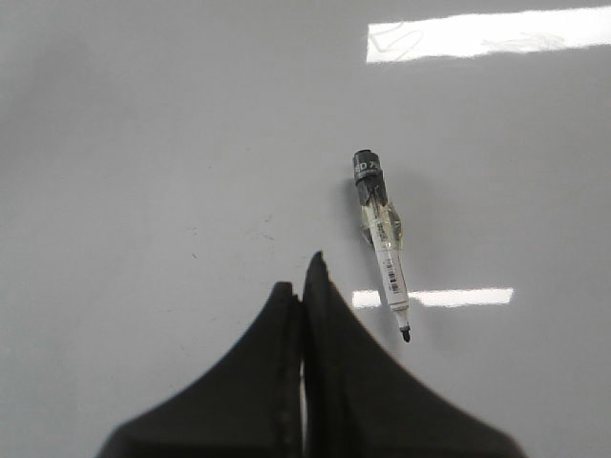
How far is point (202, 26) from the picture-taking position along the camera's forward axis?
40.2 centimetres

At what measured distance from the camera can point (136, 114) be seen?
38.4 cm

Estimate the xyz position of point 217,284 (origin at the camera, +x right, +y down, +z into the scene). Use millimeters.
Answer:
(-66, 57, 349)

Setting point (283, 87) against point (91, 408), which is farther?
point (283, 87)

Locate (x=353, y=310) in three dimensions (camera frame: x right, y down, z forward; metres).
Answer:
(0.035, 0.075, 0.342)

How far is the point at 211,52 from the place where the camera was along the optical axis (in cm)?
39.6

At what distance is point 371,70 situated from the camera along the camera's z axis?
388mm

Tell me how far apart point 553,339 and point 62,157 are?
0.39 meters

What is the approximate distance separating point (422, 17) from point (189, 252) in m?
0.27

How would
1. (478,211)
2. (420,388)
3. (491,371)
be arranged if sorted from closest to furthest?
(420,388), (491,371), (478,211)

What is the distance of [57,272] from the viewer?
354mm

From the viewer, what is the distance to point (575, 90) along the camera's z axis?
37.9 cm

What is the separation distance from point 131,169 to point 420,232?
0.759 ft

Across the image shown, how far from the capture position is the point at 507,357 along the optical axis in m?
0.33

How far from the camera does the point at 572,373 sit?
0.33 m

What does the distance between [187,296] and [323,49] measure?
228mm

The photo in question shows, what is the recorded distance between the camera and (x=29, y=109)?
15.27 inches

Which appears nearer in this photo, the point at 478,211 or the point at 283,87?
the point at 478,211

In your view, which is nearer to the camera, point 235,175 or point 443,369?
point 443,369

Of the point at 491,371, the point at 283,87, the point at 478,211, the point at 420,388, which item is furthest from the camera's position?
the point at 283,87

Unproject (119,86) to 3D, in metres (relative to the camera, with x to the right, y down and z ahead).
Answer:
(-0.155, -0.101, 0.391)

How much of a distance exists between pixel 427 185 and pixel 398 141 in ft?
0.14

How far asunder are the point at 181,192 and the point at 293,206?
0.09 m
